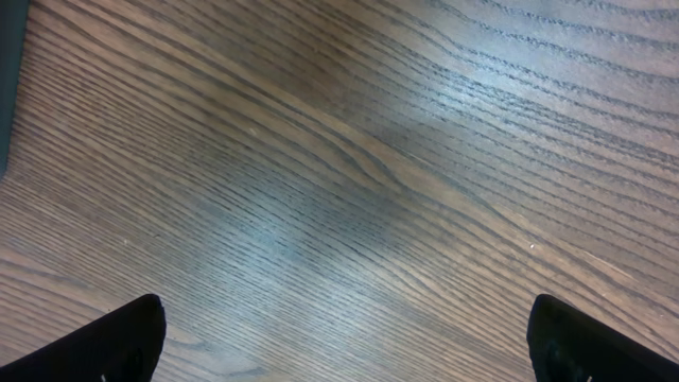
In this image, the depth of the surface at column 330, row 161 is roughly 17 cm.
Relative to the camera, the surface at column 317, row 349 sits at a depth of 21 cm.
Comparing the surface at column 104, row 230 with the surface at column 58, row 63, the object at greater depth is the surface at column 104, row 230.
